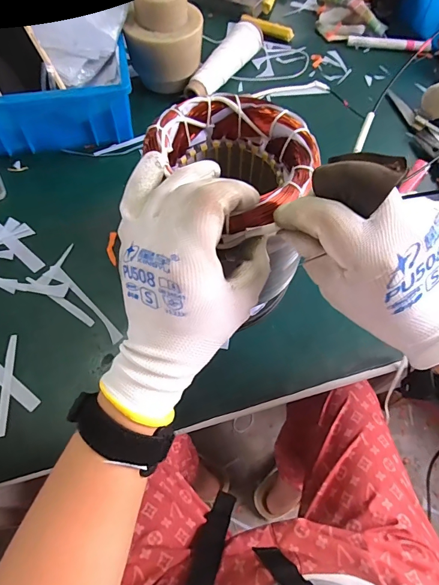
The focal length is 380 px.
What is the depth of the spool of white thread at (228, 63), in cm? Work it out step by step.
Opposite edges: (187, 96), (256, 26)
Actual span ≈ 15.3 cm
Apparent span = √((256 − 187)² + (96 − 26)²) = 98 px
Depth = focal length × actual span ÷ apparent span = 380 × 15.3 ÷ 98 = 59.3 cm
